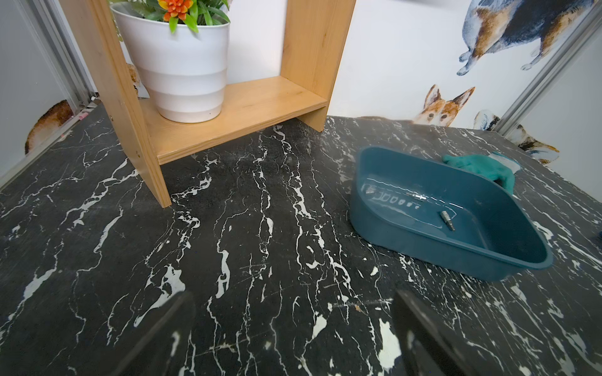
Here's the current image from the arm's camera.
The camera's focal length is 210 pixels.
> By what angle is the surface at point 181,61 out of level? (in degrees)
80
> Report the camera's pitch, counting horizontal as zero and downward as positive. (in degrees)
43
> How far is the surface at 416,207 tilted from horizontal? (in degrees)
3
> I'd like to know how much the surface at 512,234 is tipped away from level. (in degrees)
86
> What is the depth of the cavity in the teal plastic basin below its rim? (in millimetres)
61
